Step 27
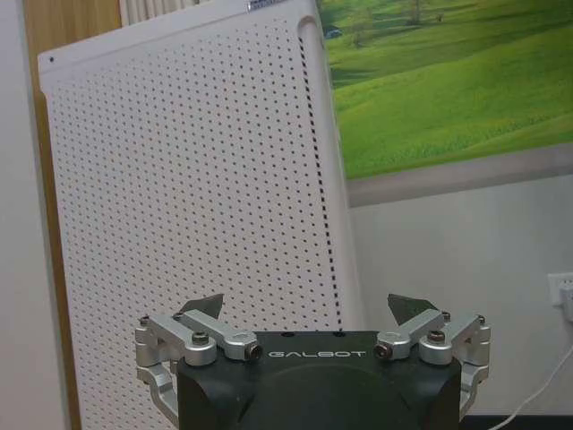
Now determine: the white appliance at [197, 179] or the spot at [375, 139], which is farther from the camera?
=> spot at [375, 139]
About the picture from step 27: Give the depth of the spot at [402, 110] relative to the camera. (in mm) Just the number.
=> 1024
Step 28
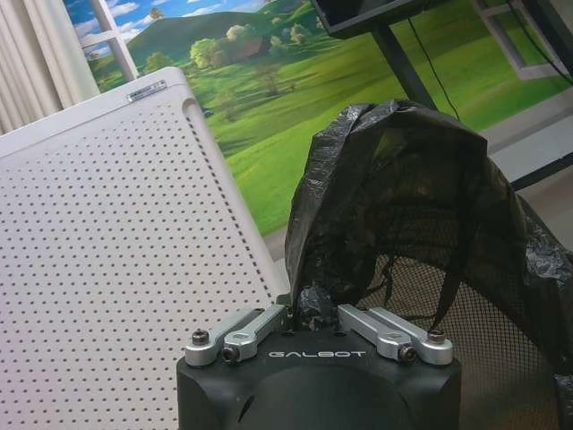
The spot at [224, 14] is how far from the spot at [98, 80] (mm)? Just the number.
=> 483
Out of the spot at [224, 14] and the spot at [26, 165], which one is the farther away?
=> spot at [224, 14]
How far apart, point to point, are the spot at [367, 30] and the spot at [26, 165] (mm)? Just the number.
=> 896
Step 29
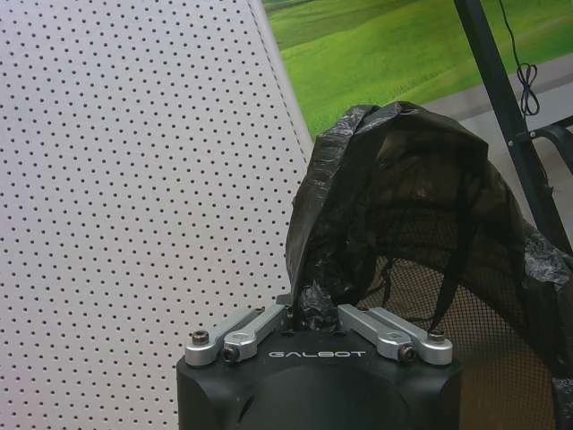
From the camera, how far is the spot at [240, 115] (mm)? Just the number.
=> 485
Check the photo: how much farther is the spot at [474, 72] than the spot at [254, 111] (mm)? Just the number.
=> 572
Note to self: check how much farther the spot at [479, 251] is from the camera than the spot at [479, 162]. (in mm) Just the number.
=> 43
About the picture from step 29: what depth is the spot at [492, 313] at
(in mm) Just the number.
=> 265
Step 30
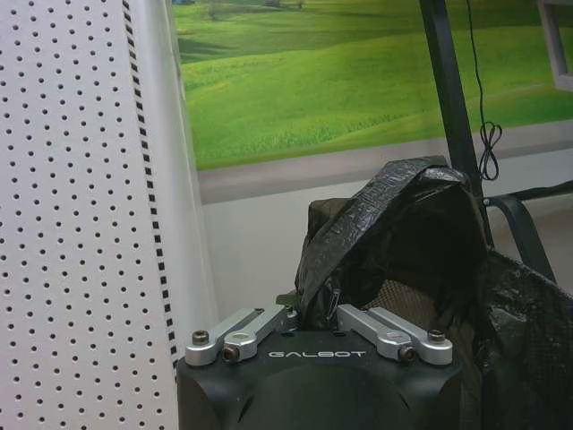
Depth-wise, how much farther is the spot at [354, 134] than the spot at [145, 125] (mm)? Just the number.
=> 570
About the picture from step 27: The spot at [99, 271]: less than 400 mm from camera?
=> no
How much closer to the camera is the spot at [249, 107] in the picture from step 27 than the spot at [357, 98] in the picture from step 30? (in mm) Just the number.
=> 360
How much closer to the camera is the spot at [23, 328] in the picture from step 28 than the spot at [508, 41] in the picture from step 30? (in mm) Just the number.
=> 467
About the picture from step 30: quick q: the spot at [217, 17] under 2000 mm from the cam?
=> yes
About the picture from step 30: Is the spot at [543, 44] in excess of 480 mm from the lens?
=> yes
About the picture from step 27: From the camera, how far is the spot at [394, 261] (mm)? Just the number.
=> 1026
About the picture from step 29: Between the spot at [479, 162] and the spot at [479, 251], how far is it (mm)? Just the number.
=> 76
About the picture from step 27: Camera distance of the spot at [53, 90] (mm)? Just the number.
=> 680
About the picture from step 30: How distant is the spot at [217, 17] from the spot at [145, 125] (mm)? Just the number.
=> 700
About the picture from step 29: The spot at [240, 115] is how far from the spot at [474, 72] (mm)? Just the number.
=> 908
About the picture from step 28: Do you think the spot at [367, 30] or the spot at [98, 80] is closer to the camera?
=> spot at [367, 30]
